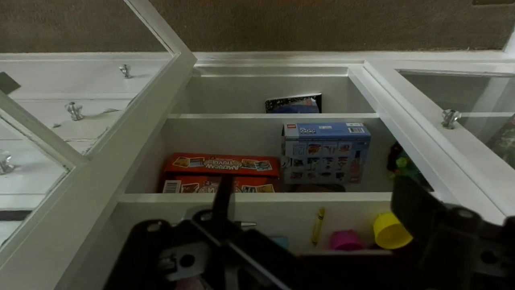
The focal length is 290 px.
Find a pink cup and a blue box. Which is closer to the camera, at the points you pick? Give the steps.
Pink cup: at (346, 241), depth ~ 47.6 cm
Blue box: at (326, 152), depth ~ 70.2 cm
Depths: 47.6 < 70.2
Closer: pink cup
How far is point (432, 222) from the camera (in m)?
0.125
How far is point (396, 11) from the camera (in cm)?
96.8
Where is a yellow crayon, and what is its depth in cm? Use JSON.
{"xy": [318, 226], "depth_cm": 48.9}
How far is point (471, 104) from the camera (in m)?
0.974
